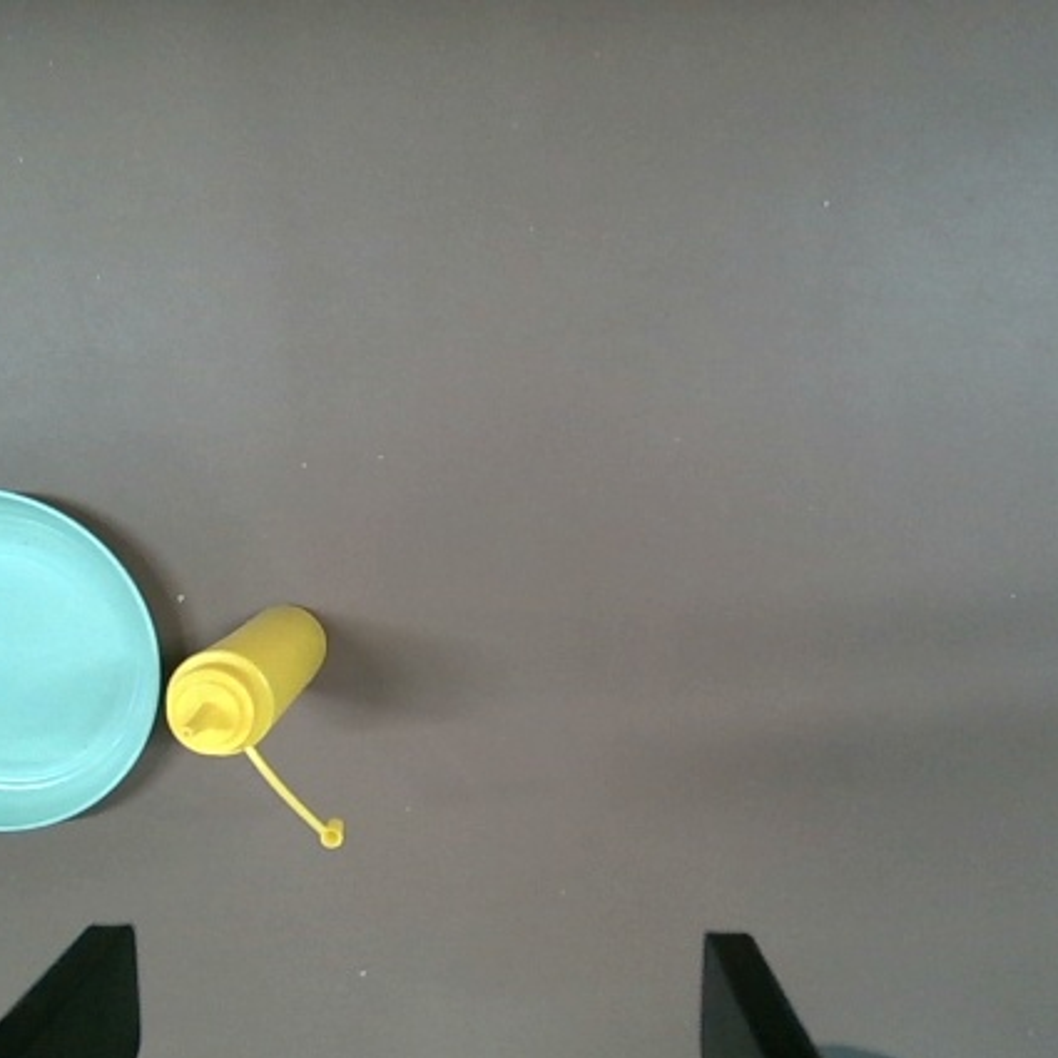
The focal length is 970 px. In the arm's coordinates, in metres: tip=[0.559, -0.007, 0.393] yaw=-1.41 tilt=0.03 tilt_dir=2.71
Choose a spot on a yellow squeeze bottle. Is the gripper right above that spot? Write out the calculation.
Yellow squeeze bottle: pixel (232, 690)
Where the gripper would land: (478, 607)
Error right in the picture ~ -0.101 m
Error up in the picture ~ -0.012 m
Picture right, in the arm's axes = (cos(yaw), sin(yaw)) = (cos(-1.41), sin(-1.41)) = (0.160, -0.987)
Picture up, in the arm's axes = (-sin(yaw), cos(yaw)) = (0.987, 0.160)
Move = error right * picture right + error up * picture up = -0.101 * (0.160, -0.987) + (-0.012) * (0.987, 0.160) = (-0.028, 0.098) m
New position = tip + move = (0.559, -0.007) + (-0.028, 0.098) = (0.531, 0.091) m
Length of the move = sqrt((-0.028)**2 + 0.098**2) = 0.102 m
Lined up (within 0.02 m)? 0.102 >= 0.02, so no
